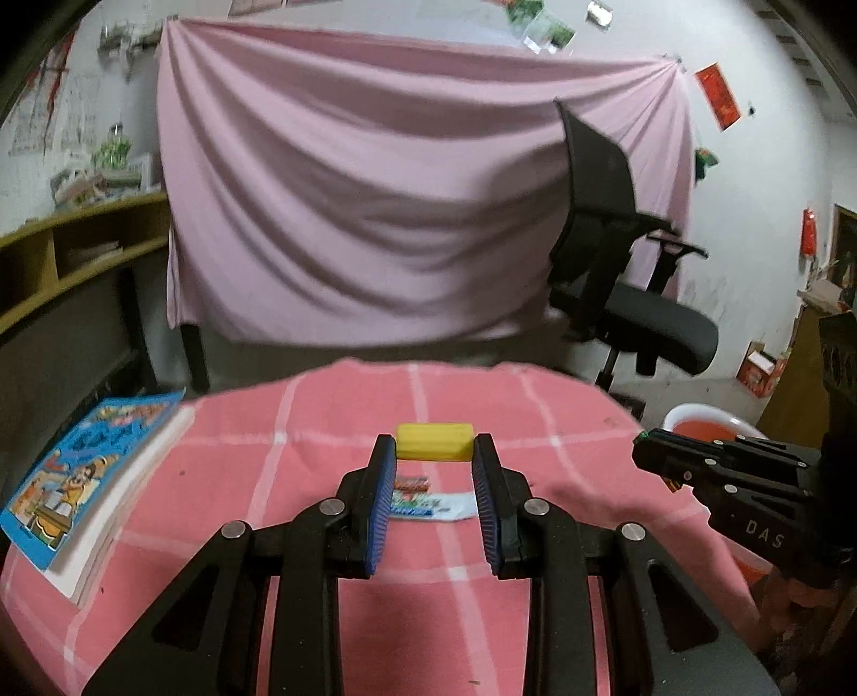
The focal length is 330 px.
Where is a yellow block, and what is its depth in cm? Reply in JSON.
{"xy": [435, 443], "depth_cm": 11.6}
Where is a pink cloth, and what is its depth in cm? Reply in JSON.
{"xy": [321, 428], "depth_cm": 21.9}
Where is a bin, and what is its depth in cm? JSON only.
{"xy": [691, 415], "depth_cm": 33.1}
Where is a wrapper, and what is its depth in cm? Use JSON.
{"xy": [428, 506], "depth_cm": 17.4}
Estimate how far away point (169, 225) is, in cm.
63.0
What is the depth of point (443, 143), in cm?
76.1
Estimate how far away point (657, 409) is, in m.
1.14
